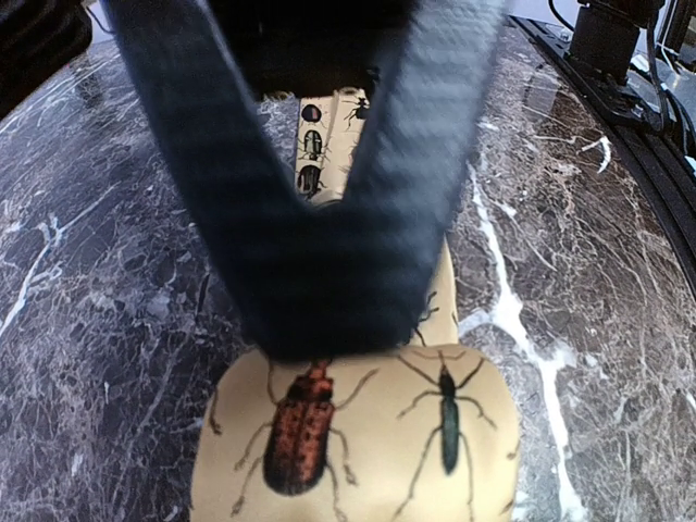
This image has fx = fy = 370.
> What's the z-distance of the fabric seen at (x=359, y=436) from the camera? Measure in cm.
4.6cm
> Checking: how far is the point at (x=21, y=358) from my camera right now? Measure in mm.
116mm
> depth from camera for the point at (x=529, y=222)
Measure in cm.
15.6cm
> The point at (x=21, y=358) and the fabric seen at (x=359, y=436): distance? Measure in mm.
157mm
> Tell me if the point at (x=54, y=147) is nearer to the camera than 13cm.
No
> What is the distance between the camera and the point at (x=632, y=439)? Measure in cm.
9.2cm
